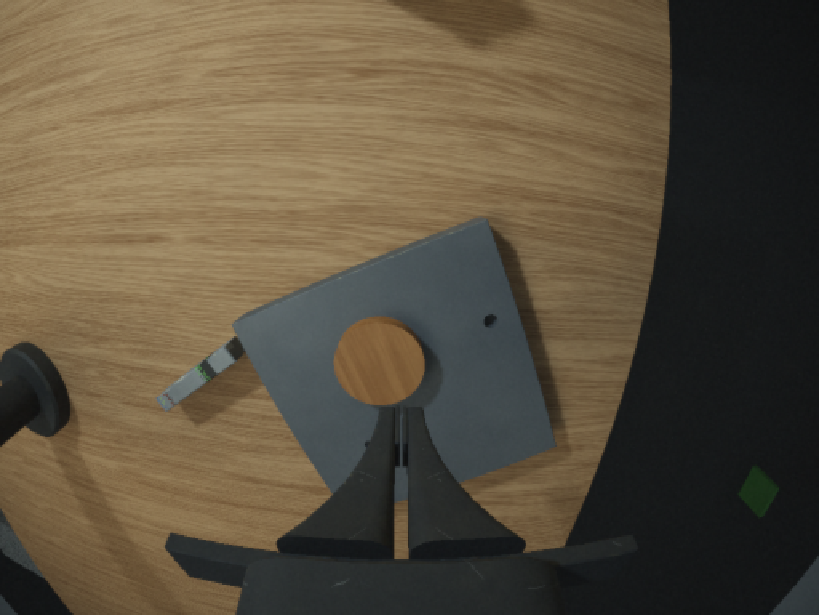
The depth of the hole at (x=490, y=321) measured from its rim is 0.8 centimeters.
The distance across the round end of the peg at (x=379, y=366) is 5.1 centimeters.
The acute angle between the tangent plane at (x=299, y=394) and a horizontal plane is 0°.
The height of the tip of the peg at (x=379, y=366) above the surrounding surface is 1.1 centimeters.
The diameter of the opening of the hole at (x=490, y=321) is 0.8 centimeters.
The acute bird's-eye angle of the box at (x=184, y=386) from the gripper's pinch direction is 34°.
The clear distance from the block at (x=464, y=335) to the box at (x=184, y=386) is 1.0 centimeters.
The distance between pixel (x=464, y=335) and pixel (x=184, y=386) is 18.5 centimeters.
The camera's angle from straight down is 17°.
